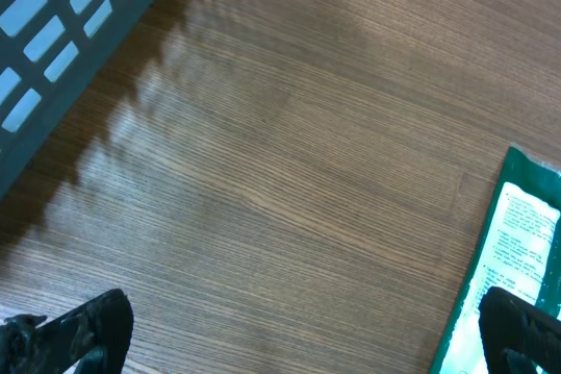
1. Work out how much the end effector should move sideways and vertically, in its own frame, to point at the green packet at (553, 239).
right 20.2 centimetres, down 8.7 centimetres
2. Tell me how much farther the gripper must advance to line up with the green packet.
approximately 15.9 centimetres
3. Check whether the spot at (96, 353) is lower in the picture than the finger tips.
yes
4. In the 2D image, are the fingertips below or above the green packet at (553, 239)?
below
